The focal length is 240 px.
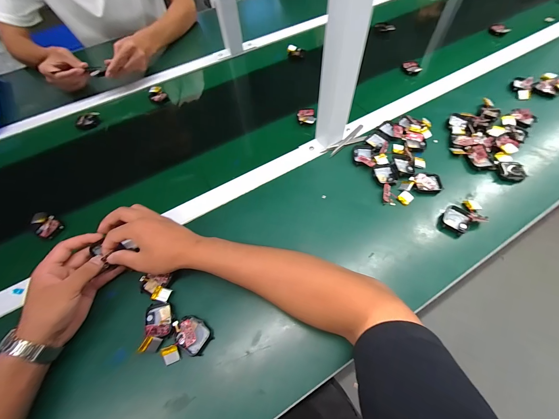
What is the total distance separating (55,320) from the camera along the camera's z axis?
11.51 inches

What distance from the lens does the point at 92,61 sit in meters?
0.837

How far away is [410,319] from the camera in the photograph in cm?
24.4

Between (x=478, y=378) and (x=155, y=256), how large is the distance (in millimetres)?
1218

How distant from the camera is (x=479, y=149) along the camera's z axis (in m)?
0.443

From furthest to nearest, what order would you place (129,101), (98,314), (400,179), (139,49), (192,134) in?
(192,134)
(129,101)
(139,49)
(400,179)
(98,314)

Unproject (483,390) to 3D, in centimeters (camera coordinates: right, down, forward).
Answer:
(73.7, 65.5, 88.3)

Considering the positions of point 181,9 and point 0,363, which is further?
point 181,9

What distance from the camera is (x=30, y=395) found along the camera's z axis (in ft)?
0.932

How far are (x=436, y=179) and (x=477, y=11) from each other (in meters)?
2.212

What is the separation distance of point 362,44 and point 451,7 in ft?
3.363

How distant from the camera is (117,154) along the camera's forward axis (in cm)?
67.4

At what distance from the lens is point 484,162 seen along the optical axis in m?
0.435

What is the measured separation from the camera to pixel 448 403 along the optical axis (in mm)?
169

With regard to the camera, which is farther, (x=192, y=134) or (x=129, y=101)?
(x=192, y=134)

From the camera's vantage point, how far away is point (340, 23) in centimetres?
30.5

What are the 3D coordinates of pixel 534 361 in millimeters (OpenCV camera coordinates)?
(884, 526, 848)

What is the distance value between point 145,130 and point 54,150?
0.271 meters

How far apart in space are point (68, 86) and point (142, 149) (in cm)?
24.3

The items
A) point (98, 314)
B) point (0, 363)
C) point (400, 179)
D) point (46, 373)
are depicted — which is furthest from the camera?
point (400, 179)

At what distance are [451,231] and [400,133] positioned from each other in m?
0.210

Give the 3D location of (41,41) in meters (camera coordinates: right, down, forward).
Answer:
(-0.694, -0.491, 0.714)

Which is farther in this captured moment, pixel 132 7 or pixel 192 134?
pixel 192 134
